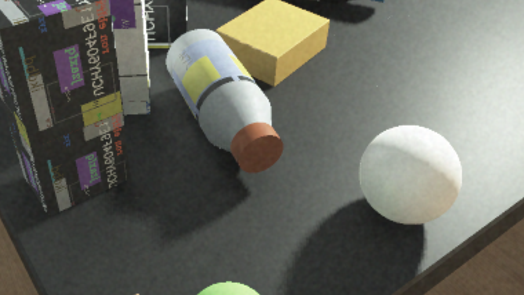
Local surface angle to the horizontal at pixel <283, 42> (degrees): 1°
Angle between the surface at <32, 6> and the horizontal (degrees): 0°
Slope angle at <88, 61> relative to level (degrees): 90°
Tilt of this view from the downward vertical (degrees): 47°
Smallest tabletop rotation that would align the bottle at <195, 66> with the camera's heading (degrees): 29°
